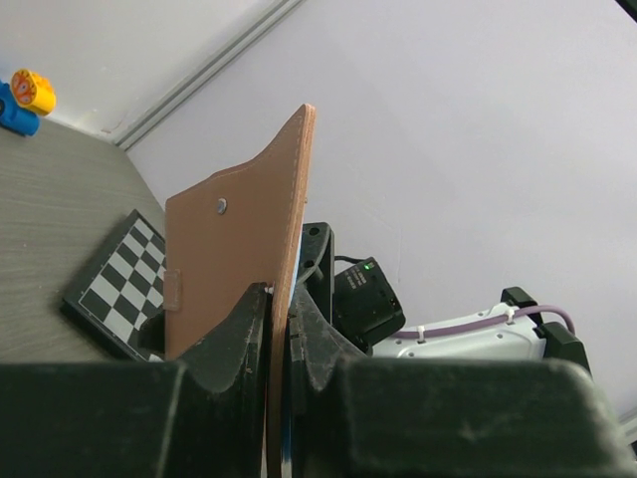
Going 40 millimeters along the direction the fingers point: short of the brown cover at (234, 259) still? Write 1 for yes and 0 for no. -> 0
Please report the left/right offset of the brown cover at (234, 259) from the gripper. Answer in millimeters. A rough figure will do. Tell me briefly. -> Looks like 15 millimeters to the left.
